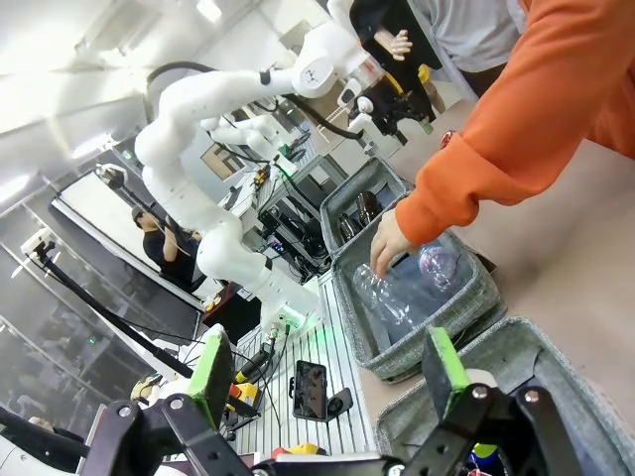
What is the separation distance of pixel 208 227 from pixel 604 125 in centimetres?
94.8

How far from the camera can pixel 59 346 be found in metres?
2.733

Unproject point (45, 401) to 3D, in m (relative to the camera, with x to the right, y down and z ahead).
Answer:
(-2.422, 1.377, 2.329)

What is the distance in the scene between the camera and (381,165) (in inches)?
37.29

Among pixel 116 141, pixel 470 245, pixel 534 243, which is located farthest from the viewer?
pixel 116 141

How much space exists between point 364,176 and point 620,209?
686 millimetres

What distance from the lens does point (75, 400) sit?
8.523 feet

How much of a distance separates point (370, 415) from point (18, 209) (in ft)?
13.838

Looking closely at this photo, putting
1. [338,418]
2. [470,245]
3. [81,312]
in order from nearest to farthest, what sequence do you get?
[470,245] < [338,418] < [81,312]

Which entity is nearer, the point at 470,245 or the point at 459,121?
the point at 470,245

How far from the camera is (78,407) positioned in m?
2.586

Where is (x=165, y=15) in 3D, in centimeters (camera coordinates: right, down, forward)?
(-157.5, -237.4, 294.7)

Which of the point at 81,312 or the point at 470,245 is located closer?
the point at 470,245

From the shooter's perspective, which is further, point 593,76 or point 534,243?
point 534,243

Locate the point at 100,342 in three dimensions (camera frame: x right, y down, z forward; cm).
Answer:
(-223.6, 99.4, 315.7)

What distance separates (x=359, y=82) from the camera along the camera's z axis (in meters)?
0.722

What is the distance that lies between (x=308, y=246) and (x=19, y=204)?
10.700ft

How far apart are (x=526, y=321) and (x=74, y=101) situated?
13.087 ft

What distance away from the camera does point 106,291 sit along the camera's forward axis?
3.532 m

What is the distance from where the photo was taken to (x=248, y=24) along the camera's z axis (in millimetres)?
4762

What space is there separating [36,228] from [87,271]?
78.1 cm

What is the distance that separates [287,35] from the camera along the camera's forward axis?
4954mm

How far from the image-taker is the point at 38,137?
107.44 inches
